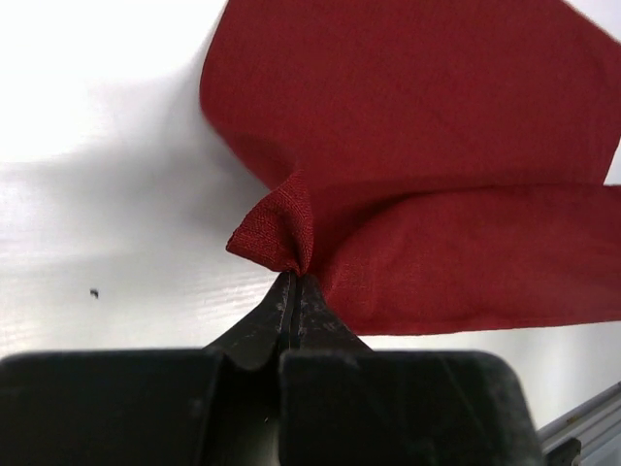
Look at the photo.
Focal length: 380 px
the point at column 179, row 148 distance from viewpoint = 22.4 centimetres
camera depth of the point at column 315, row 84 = 24.0 centimetres
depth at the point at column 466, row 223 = 29.5 centimetres
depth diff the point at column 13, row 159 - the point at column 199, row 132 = -4.3 centimetres
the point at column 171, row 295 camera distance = 23.5 centimetres
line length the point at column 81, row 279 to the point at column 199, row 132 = 10.7 centimetres
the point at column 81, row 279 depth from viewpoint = 20.8 centimetres
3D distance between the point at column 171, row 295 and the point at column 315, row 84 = 16.0 centimetres
